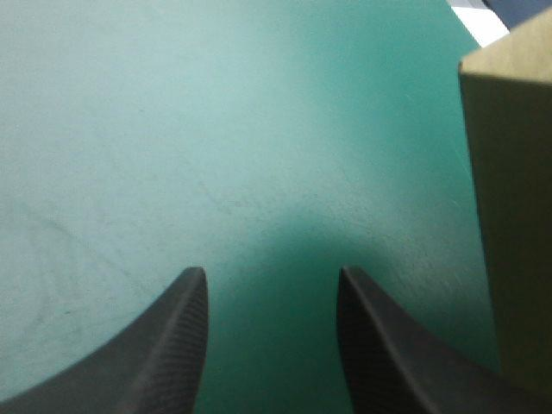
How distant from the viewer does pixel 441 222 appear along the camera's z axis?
1.410ft

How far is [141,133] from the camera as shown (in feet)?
0.992

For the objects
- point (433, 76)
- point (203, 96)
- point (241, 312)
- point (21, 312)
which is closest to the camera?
point (21, 312)

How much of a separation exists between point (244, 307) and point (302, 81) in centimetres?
24.6

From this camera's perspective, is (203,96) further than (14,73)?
Yes

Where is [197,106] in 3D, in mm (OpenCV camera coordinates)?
(-60, -64, 342)

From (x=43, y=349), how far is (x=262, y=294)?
5.16 inches

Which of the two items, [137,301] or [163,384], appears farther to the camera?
[137,301]

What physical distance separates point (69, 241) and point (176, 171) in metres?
0.086

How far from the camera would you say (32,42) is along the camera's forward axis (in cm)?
29.3

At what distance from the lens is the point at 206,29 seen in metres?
0.395

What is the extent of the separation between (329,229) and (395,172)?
4.93 inches

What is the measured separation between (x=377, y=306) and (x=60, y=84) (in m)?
0.272

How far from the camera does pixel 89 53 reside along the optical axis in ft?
1.026

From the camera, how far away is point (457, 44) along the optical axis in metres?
0.697

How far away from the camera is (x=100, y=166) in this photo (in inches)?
10.80

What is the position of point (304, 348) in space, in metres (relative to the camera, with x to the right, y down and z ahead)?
(0.021, 0.108, 0.284)

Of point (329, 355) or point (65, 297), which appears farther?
point (329, 355)

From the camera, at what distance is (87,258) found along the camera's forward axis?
0.795 ft

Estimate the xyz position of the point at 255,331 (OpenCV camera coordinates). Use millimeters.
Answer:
(-11, 93, 273)

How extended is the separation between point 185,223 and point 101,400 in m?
0.228

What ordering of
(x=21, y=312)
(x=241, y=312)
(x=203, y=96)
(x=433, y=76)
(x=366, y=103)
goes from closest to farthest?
(x=21, y=312)
(x=241, y=312)
(x=203, y=96)
(x=366, y=103)
(x=433, y=76)

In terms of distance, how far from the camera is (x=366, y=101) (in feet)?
1.552
